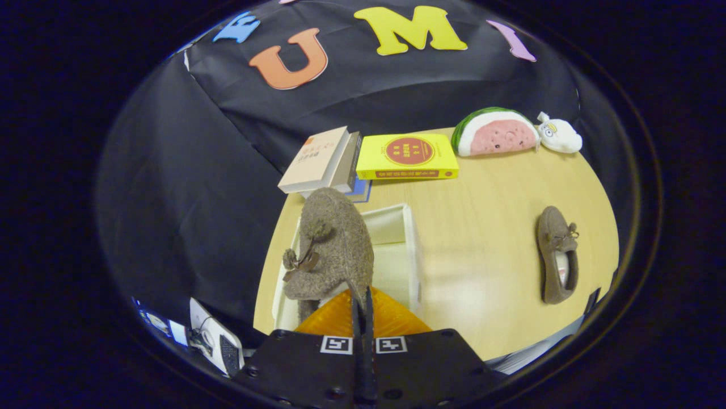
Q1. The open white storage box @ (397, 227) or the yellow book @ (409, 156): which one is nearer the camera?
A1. The open white storage box

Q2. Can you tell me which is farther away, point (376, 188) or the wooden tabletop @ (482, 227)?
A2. Point (376, 188)

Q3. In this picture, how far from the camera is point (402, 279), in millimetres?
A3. 319 millimetres

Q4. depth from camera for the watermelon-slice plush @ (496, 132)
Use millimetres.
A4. 366 millimetres

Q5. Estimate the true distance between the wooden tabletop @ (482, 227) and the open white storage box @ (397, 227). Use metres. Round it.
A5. 0.21 metres

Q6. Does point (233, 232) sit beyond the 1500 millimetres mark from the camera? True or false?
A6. False

